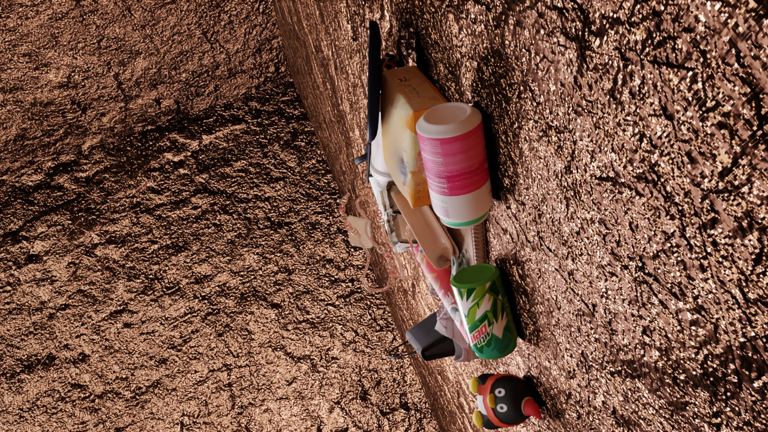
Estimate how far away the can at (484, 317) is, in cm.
92.2
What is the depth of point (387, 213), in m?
1.481
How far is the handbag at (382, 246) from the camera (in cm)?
104.4
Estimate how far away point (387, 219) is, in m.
1.121
